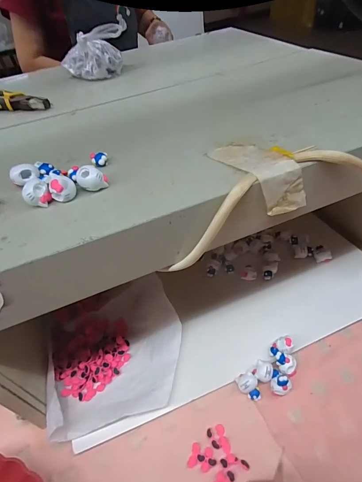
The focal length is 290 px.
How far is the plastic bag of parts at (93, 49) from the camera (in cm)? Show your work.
Opposite edges: (61, 62), (122, 61)
Actual size ≈ 11.6 cm
Size in pixels = √((122 - 61)² + (62 - 61)²) = 61 px
Distance from the camera = focal length × actual size / size in pixels = 290 × 11.6 / 61 = 55.1 cm
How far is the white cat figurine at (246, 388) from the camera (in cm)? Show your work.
Opposite edges: (244, 372), (254, 401)
Actual size ≈ 3.9 cm
Size in pixels = √((254 - 244)² + (401 - 372)²) = 31 px
Distance from the camera = focal length × actual size / size in pixels = 290 × 3.9 / 31 = 36.5 cm
